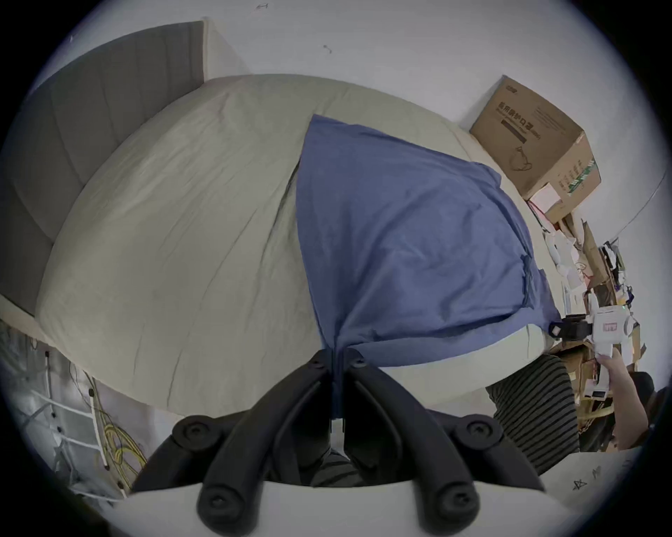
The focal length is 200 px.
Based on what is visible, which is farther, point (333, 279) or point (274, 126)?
point (274, 126)

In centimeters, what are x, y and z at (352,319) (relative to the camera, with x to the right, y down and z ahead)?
(1.6, 4.8, 18.7)

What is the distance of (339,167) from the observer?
0.29m

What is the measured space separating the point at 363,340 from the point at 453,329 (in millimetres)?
117

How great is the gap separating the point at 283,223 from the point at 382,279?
13.1 centimetres

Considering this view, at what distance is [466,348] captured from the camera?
189mm

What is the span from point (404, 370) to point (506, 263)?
290 mm

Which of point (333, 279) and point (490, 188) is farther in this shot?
point (490, 188)

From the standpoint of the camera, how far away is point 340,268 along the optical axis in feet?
0.71

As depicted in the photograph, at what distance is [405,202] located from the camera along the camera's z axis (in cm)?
28.5

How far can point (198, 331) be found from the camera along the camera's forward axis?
0.15 meters

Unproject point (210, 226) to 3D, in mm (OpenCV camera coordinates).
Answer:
(-150, -52, 205)

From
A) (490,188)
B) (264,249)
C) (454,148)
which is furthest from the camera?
(454,148)

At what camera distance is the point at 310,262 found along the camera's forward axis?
0.21 metres

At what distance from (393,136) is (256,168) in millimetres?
357

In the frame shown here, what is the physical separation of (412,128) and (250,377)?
0.72m

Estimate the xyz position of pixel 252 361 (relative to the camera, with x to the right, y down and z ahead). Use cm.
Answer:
(-7.5, 8.3, 15.7)

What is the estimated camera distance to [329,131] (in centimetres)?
34.9

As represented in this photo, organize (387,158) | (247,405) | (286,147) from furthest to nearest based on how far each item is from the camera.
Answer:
(387,158), (286,147), (247,405)

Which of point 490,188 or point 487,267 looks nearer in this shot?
point 487,267

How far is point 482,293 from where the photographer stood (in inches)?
9.17

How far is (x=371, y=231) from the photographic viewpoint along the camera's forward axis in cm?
24.2

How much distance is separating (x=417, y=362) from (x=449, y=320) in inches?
2.56
